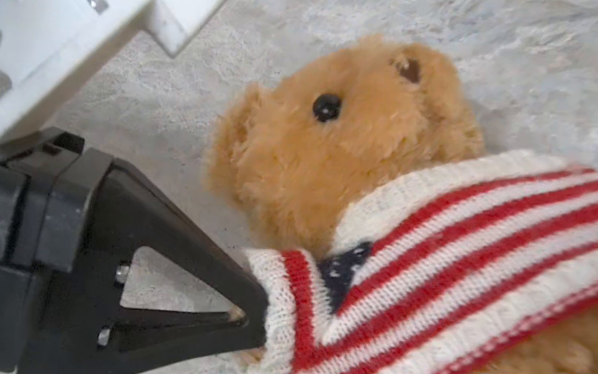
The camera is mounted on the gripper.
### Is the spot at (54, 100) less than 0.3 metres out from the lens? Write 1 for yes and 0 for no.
1

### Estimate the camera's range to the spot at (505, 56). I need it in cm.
35.0 centimetres.

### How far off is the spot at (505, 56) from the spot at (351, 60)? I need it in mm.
167 millimetres.

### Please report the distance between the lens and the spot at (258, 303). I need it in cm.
17.1 centimetres.

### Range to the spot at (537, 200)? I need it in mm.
184 millimetres.

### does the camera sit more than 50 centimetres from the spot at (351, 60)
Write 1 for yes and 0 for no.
0

